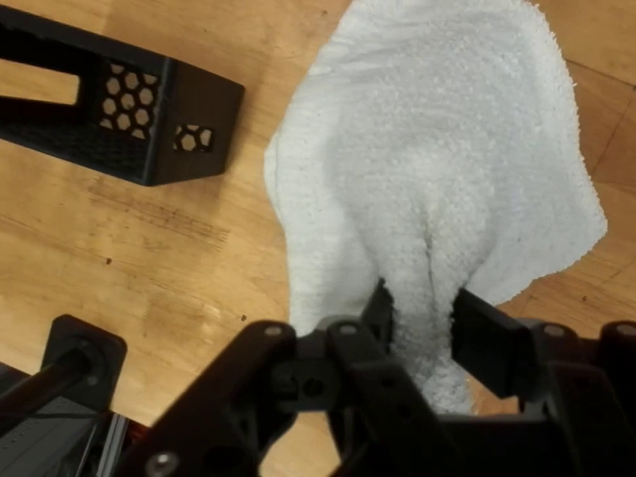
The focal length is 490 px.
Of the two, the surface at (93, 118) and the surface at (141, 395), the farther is the surface at (141, 395).
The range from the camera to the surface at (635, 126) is 37.6 centimetres.
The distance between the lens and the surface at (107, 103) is 43.0 centimetres.
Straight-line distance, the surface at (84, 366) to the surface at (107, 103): 25.3 centimetres.
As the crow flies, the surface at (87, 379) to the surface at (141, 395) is 5.4 centimetres.
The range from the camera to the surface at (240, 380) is 10.4 centimetres.
